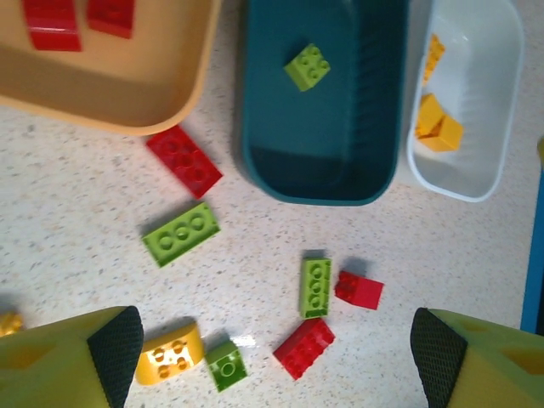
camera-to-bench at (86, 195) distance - 269 mm.
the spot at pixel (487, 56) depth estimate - 433 mm.
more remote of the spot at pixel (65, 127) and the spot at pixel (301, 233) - The spot at pixel (301, 233).
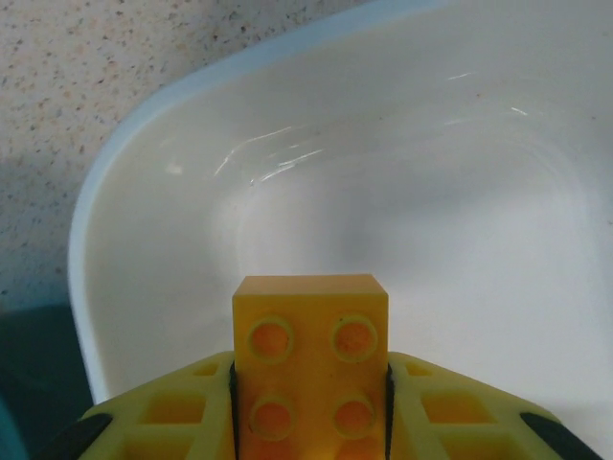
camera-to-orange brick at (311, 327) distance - 76 mm.
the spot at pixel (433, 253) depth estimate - 133 mm.
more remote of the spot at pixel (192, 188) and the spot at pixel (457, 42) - The spot at pixel (192, 188).
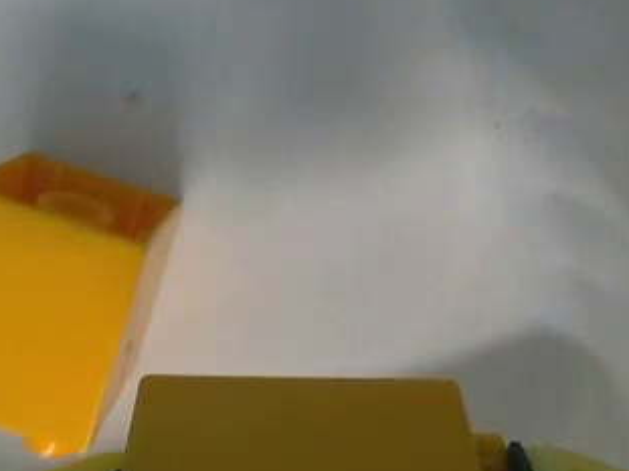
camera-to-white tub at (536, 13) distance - 142 mm.
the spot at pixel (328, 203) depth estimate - 153 mm.
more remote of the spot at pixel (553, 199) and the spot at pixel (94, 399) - The spot at pixel (553, 199).
